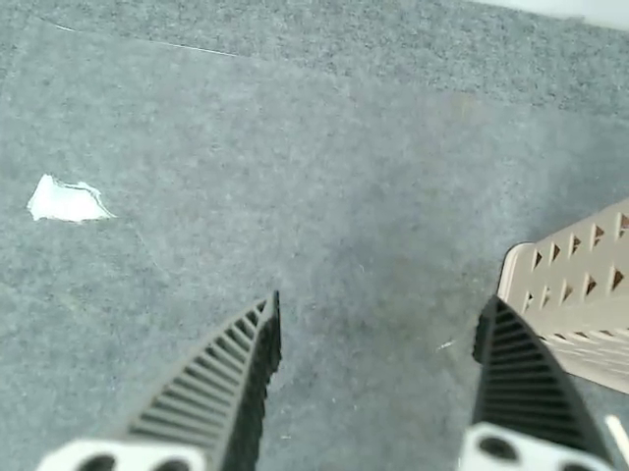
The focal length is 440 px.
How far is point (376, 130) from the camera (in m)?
0.311
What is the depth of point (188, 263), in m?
0.265
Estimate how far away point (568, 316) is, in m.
0.219
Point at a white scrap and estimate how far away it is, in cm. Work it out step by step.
Pixel: (64, 199)
Edge pixels: (70, 221), (72, 183)
Size in pixels = √((72 − 70)² + (221 − 183)²) = 38 px
Actual size ≈ 2.3 cm
Distance = focal length × actual size ÷ size in pixels = 440 × 2.3 ÷ 38 = 26.6 cm
